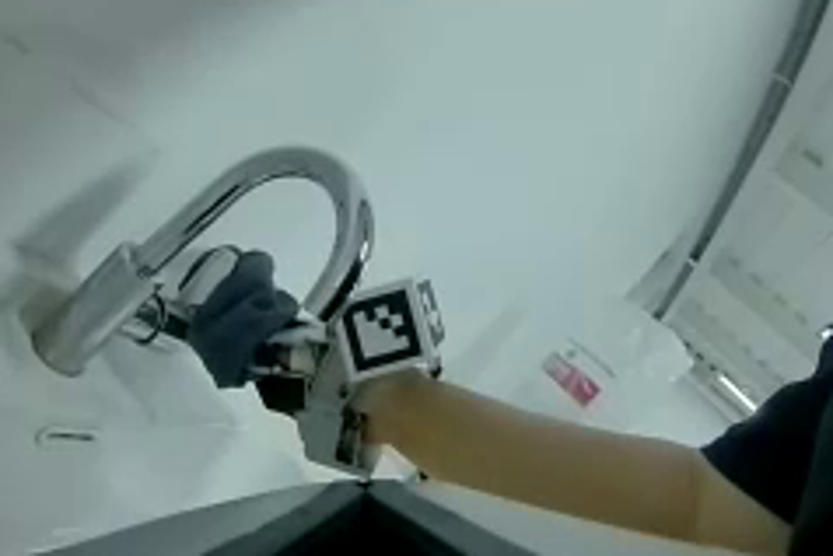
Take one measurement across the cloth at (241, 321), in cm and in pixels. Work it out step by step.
Actual span ≈ 8.9 cm
Opposite edges: (204, 364), (273, 285)
Span in the image = √((273 - 204)² + (364 - 285)²) = 105 px
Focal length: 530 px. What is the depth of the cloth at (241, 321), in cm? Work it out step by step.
Distance = focal length · actual span / span in the image = 530 · 8.9 / 105 = 44.9 cm
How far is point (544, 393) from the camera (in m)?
1.16
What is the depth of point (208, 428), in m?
0.50
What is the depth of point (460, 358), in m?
1.38
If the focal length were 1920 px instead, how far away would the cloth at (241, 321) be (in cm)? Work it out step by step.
Distance = focal length · actual span / span in the image = 1920 · 8.9 / 105 = 162.7 cm
